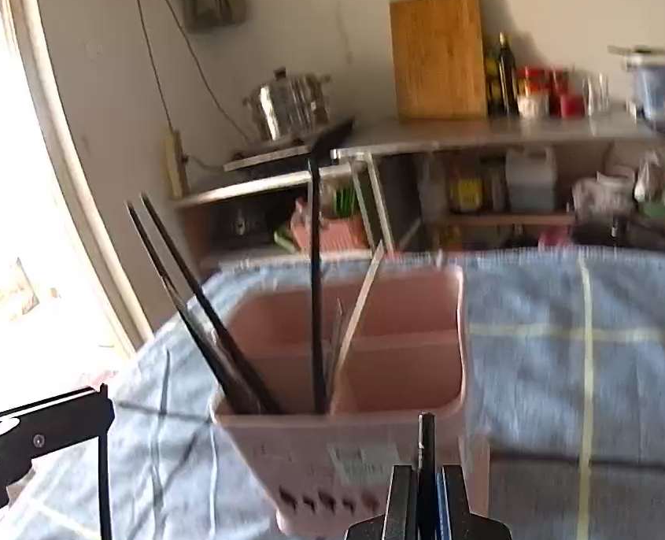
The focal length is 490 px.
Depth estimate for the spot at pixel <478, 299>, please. 19.5 inches
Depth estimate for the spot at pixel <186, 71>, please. 64.6 inches
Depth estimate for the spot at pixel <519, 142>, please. 44.0 inches
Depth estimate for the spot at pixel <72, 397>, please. 6.7 inches
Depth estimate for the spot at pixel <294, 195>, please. 63.0 inches
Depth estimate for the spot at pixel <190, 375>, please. 20.6 inches
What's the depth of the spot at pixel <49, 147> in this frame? 51.5 inches
